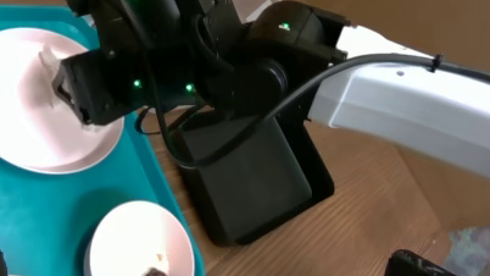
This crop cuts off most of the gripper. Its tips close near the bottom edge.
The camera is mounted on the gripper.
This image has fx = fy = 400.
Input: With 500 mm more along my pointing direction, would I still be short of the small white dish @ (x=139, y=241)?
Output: No.
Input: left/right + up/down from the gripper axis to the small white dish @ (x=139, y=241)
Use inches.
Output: Shift 2.5 in to the left and 9.4 in down.
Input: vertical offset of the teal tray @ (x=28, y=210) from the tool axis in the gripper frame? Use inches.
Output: The TCP, moving up or down in the gripper's own frame to center on the teal tray @ (x=28, y=210), needs to go 7.2 in down.
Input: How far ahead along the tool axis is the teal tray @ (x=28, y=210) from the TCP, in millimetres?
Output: I'd say 251 mm.
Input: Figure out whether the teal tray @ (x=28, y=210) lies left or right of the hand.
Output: The teal tray @ (x=28, y=210)? left.
